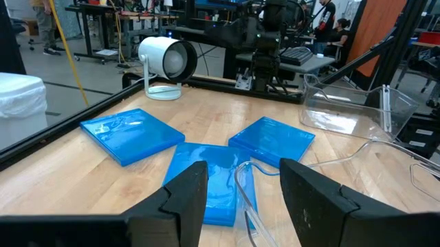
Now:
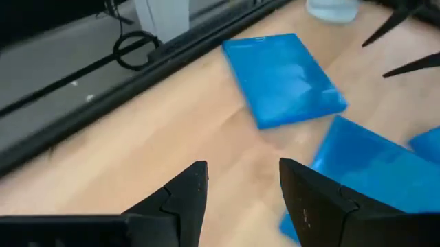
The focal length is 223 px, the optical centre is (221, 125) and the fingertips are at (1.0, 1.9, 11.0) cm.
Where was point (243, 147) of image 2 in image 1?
[112, 181]
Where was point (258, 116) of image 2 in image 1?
[120, 157]
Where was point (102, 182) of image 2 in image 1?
out of view
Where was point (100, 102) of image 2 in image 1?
out of view
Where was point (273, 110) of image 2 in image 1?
[133, 150]
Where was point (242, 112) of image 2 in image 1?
[106, 160]
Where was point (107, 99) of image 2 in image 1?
out of view
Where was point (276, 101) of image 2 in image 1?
[133, 145]
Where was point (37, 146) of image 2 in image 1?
out of view
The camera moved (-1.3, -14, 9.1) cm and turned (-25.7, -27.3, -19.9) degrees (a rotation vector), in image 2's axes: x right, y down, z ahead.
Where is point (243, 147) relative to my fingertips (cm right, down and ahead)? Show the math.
In image 1: (112, 181)
Lens distortion: small
Without the rotation = (112, 181) rotated by (25.7, 27.3, 19.9) degrees = (231, 59)
Disparity in y = 59 − 147 = -88 px
Pixels from centre = 59 − 125 = -66 px
Depth = (focal length × move down − pixels from centre × move ahead) ÷ disparity = (223 × (-14) − (-66) × 9.1) ÷ (-88) = (-3122 − (-600.6)) ÷ (-88) = -2521.4 ÷ (-88) = 28.7 cm
Right of the camera = (x − centre x) × depth ÷ focal length = (243 − 221) × 28.7 ÷ 223 = 2.8 cm
Down from the camera = (y − centre y) × depth ÷ focal length = (147 − 125) × 28.7 ÷ 223 = 2.8 cm
From the fingertips = (right, down, depth) − fingertips = (2.8, 2.8, 28.7) − (1.0, 1.9, 11.0) = (1.8, 0.9, 17.7) cm
If I closed now, would that point be between the fingertips? no
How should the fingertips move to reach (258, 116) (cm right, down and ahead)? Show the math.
In image 1: (120, 157)
Lens distortion: small
Without the rotation = (120, 157) rotated by (25.7, 27.3, 19.9) degrees = (243, 39)
Disparity in y = 39 − 116 = -77 px
Pixels from centre = 39 − 125 = -86 px
Depth = (focal length × move down − pixels from centre × move ahead) ÷ disparity = (223 × (-14) − (-86) × 9.1) ÷ (-77) = (-3122 − (-782.6)) ÷ (-77) = -2339.4 ÷ (-77) = 30.4 cm
Right of the camera = (x − centre x) × depth ÷ focal length = (258 − 221) × 30.4 ÷ 223 = 5.0 cm
Down from the camera = (y − centre y) × depth ÷ focal length = (116 − 125) × 30.4 ÷ 223 = -1.2 cm
From the fingertips = (right, down, depth) − fingertips = (5.0, -1.2, 30.4) − (1.0, 1.9, 11.0) = (4.0, -3.1, 19.4) cm
If I closed now, would that point be between the fingertips? no
